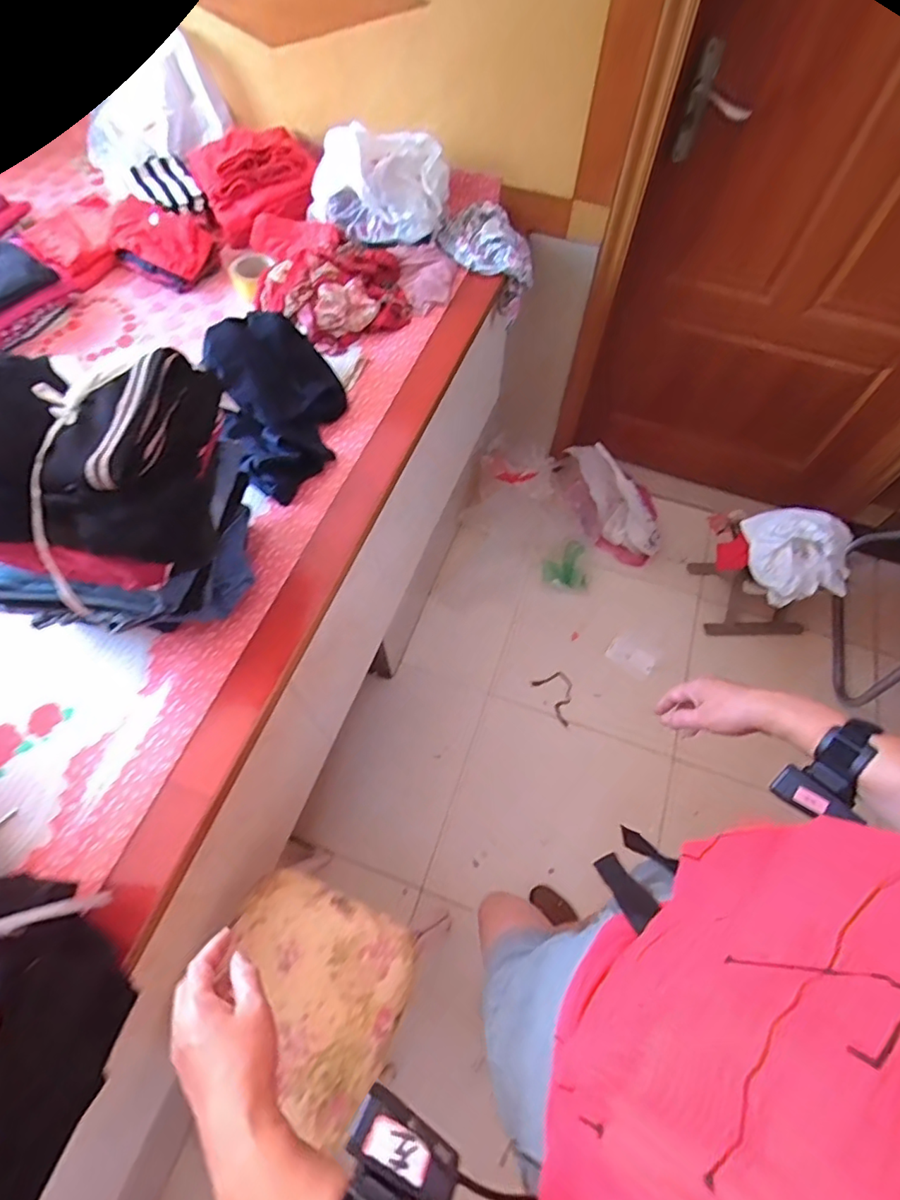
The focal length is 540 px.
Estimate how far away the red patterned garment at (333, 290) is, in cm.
104.0
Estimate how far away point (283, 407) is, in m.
0.819
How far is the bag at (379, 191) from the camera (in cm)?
107.1
